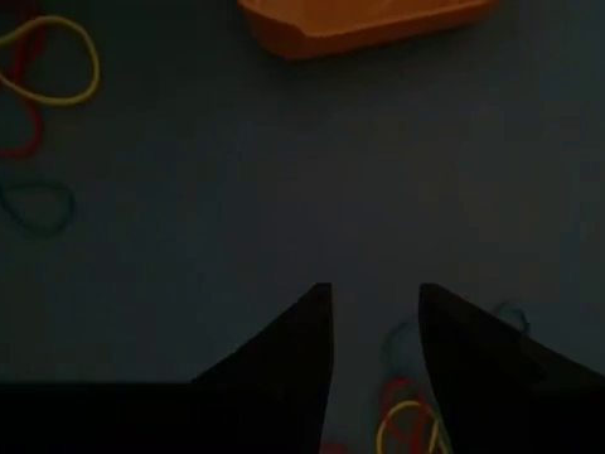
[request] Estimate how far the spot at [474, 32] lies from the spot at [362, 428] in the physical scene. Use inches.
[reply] 8.9 inches.
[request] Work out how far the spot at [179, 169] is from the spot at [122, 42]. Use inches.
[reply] 2.9 inches.
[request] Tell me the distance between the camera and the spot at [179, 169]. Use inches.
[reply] 8.7 inches.
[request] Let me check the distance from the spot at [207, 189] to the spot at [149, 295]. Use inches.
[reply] 2.4 inches.
